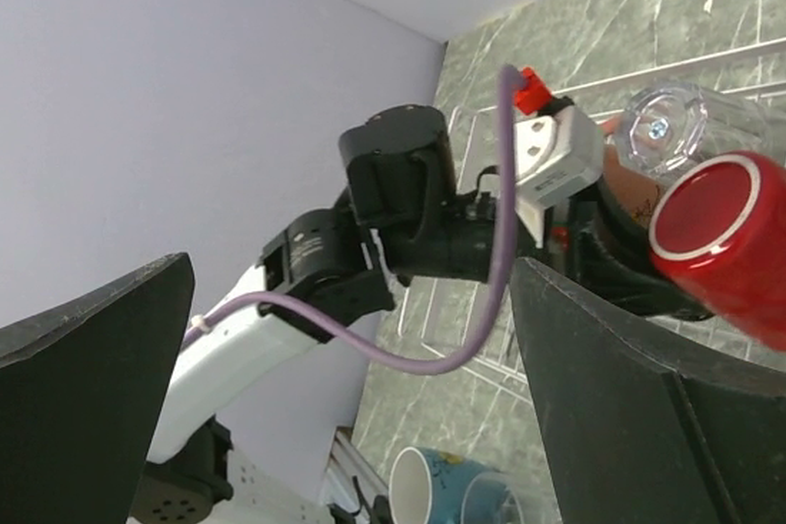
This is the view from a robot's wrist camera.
- Say whether the red mug seen at (733,226) is left of the gripper. Write 1 for yes and 0 for no.
- 0
- Measured only along the gripper's pointing direction, how far away from the fingertips is the red mug seen at (733,226)? (in inches)
- Approximately 3.5 inches.
